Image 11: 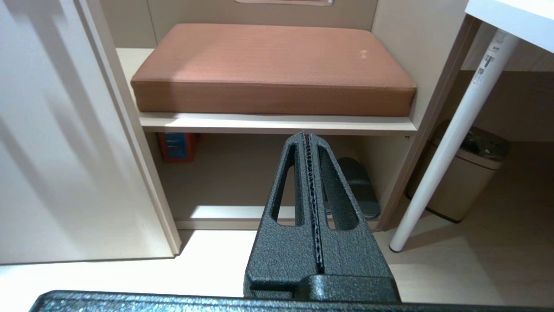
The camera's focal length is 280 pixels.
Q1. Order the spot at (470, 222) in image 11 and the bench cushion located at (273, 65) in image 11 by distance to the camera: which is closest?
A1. the bench cushion located at (273, 65) in image 11

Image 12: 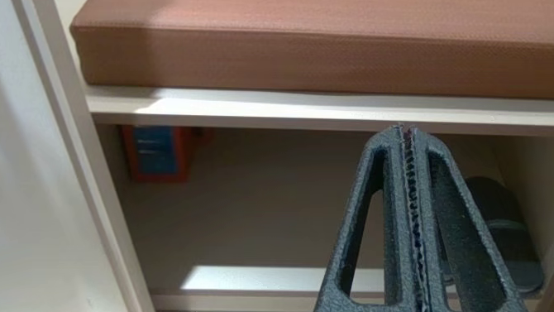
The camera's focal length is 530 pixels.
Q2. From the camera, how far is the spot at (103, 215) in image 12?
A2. around 0.693 m

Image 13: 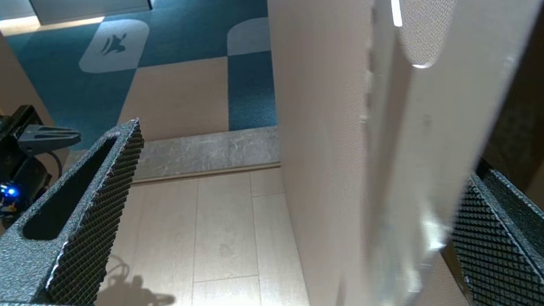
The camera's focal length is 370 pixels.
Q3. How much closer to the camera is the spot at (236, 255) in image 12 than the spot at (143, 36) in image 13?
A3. 1.675 m

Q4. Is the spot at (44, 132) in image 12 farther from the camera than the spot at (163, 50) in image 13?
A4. no

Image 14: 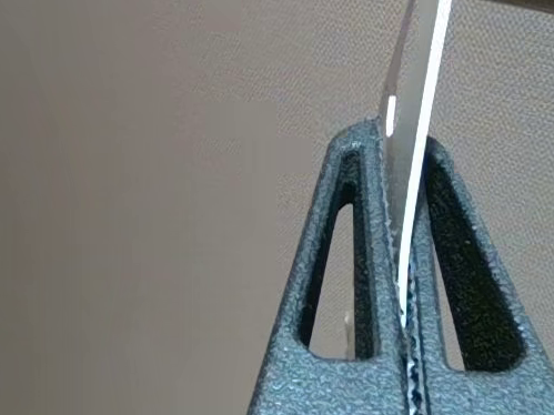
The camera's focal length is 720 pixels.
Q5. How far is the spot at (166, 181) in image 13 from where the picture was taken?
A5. around 1.494 m

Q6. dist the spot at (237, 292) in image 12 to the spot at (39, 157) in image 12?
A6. around 0.436 m

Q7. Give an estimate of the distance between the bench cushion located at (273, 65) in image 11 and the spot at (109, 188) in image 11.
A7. around 0.502 m

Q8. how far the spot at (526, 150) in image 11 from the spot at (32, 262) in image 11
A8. around 2.073 m

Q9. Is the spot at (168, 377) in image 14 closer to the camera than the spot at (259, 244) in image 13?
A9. yes

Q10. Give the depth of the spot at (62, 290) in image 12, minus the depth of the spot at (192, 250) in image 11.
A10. -0.121 m

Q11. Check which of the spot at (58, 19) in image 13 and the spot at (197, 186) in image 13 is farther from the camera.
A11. the spot at (58, 19) in image 13

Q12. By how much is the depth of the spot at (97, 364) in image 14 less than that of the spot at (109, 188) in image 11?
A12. 0.131 m

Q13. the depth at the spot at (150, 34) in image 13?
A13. around 2.690 m

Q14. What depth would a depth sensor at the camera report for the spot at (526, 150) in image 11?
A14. around 1.372 m

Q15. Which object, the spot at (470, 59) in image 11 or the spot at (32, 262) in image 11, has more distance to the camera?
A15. the spot at (32, 262) in image 11

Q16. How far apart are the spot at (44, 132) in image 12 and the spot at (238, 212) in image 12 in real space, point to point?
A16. around 0.512 m

